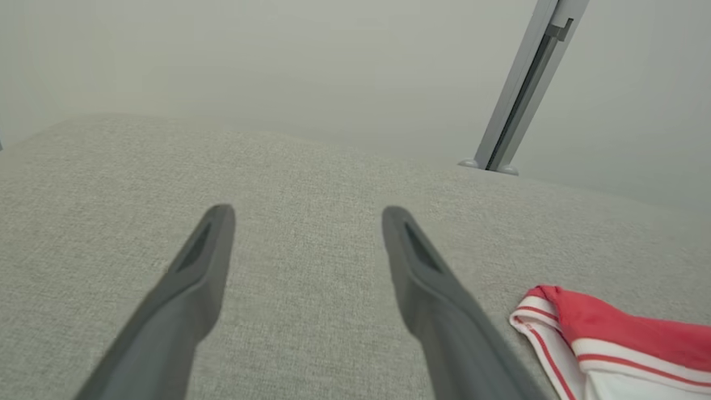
Operator: Find the distance between the spot at (454, 146) and the camera. Report lengths in cm.
Robot: That's 75.9 centimetres.
Operator: Find the distance between the spot at (305, 226) and the camera. Report lengths in cm.
Robot: That's 29.8 centimetres.
Operator: Find the distance between the spot at (690, 2) and the camera. Report lengths in cm.
Robot: That's 60.9 centimetres.
Operator: Find the distance between the spot at (331, 23) and the camera. Report lengths in cm.
Robot: That's 63.5 centimetres.
Operator: Find the distance between the spot at (561, 83) and the camera. Report lengths in cm.
Robot: That's 69.1 centimetres.
Operator: Find the distance between the spot at (119, 318) and the camera. Report lengths in cm.
Robot: That's 20.6 centimetres.
Operator: Estimate depth: the spot at (387, 305). Report lengths in cm.
Robot: Maybe 24.6 centimetres.
